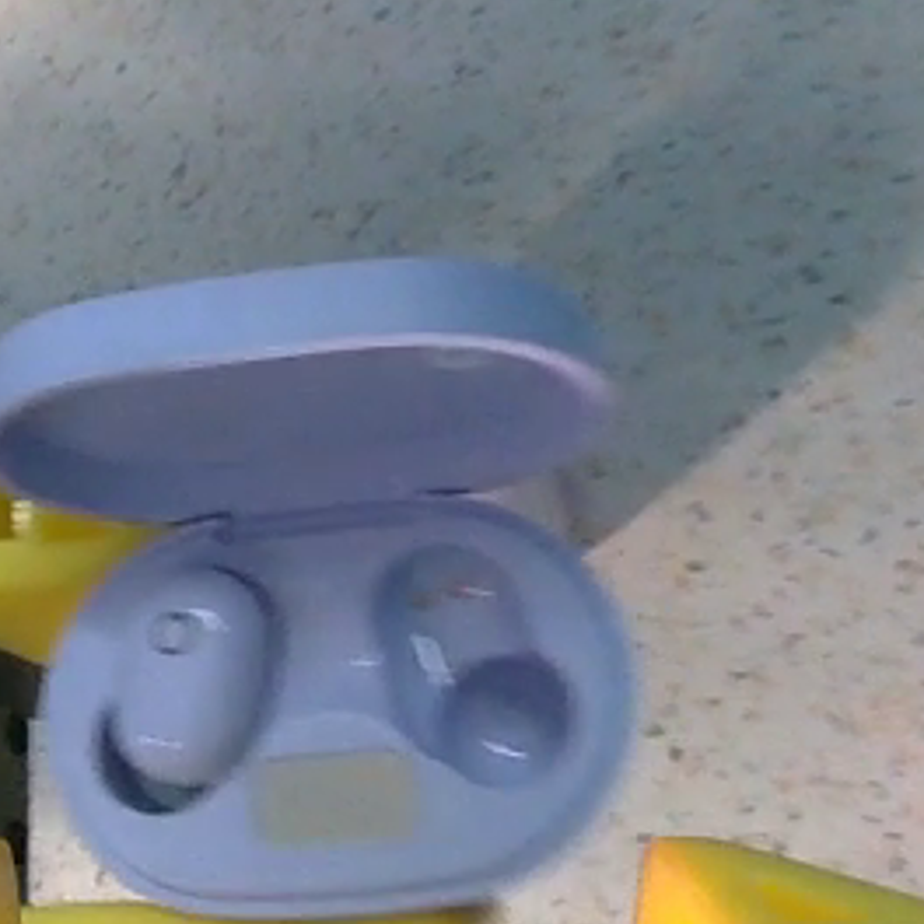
longest side of the earbud located at (197, 666) (cm): 2
measured distance the lilac case located at (313, 414) to the earbud located at (197, 666) (cm): 3
